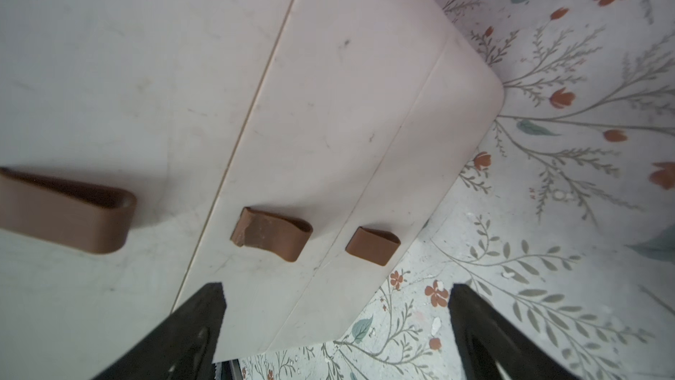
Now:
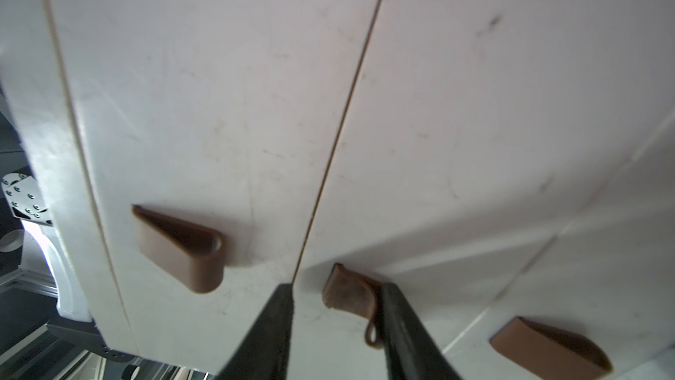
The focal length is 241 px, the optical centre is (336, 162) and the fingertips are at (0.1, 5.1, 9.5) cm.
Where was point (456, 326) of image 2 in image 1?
[328, 242]
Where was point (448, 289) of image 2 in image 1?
[323, 214]
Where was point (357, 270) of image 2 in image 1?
[262, 209]
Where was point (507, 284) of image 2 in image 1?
[354, 205]
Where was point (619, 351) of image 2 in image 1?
[404, 235]
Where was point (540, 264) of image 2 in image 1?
[369, 188]
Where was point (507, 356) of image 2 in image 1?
[354, 255]
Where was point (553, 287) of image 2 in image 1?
[375, 204]
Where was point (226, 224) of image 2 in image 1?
[136, 181]
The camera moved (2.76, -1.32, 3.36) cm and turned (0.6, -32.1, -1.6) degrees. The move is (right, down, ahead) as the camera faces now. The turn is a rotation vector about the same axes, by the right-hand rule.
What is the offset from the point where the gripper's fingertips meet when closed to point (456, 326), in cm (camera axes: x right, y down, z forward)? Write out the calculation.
Match in image 1: (328, 242)
Lens distortion: small
Corrected for the turn = (328, 242) rotated by (-0.6, 32.1, 1.6) degrees = (474, 259)
Parallax in y = 259 - 326 = -67 px
Pixels from centre = 259 - 162 = 97 px
Depth = (focal length * move down - pixels from centre * move ahead) / parallax = (241 * (-1.32) - 97 * 3.36) / (-67) = (-318.12 - 325.92) / (-67) = -644.04 / (-67) = 9.6 cm
Right of the camera ~ 4.8 cm
Down from the camera ~ 6.1 cm
From the fingertips = (right, down, depth) - fingertips = (4.8, 6.1, 9.6) - (0.1, 5.1, 9.5) = (4.7, 1.0, 0.1) cm
Between the fingers? maybe
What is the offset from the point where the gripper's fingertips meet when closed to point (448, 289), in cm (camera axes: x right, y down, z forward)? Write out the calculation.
Match in image 1: (323, 214)
Lens distortion: small
Corrected for the turn = (323, 214) rotated by (-0.6, 32.1, 1.6) degrees = (468, 226)
Parallax in y = 226 - 289 = -63 px
Pixels from centre = 226 - 162 = 64 px
Depth = (focal length * move down - pixels from centre * move ahead) / parallax = (241 * (-1.32) - 64 * 3.36) / (-63) = (-318.12 - 215.04) / (-63) = -533.16 / (-63) = 8.5 cm
Right of the camera ~ 3.9 cm
Down from the camera ~ 4.2 cm
From the fingertips = (right, down, depth) - fingertips = (3.9, 4.2, 8.5) - (0.1, 5.1, 9.5) = (3.8, -0.9, -1.0) cm
Between the fingers? maybe
